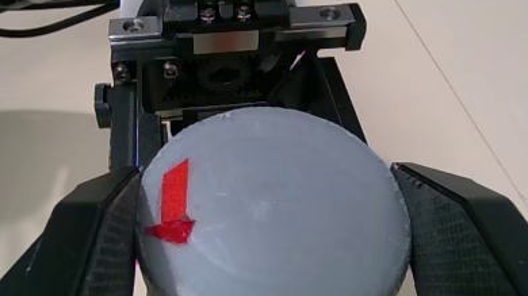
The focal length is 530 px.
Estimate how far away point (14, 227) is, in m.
0.312
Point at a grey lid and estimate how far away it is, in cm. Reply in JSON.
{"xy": [293, 256], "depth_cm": 8.4}
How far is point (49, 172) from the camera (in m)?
0.338
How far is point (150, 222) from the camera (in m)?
0.090
